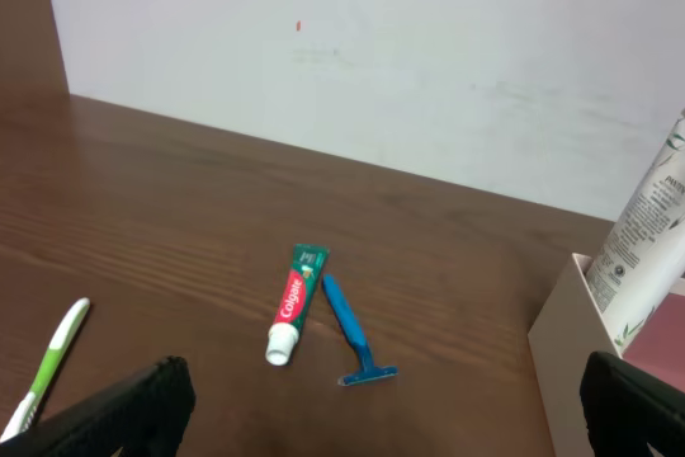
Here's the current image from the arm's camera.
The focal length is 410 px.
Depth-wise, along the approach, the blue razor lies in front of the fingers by 14.8 cm.
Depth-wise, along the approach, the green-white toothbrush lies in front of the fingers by 14.5 cm.
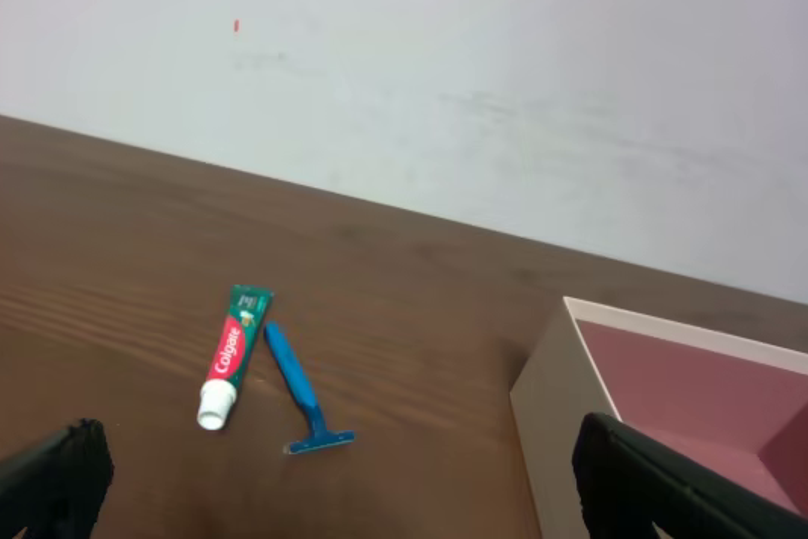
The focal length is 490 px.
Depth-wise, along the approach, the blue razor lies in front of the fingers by 14.7 cm.
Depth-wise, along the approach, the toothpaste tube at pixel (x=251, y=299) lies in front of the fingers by 26.5 cm.
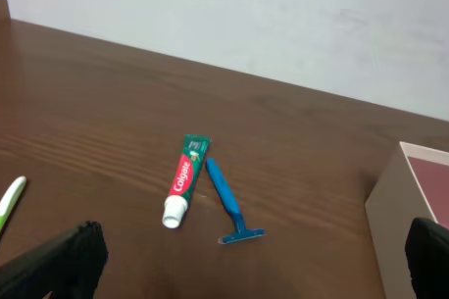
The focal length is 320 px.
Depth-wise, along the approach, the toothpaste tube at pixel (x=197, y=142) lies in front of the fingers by 26.7 cm.
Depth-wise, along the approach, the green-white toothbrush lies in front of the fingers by 15.5 cm.
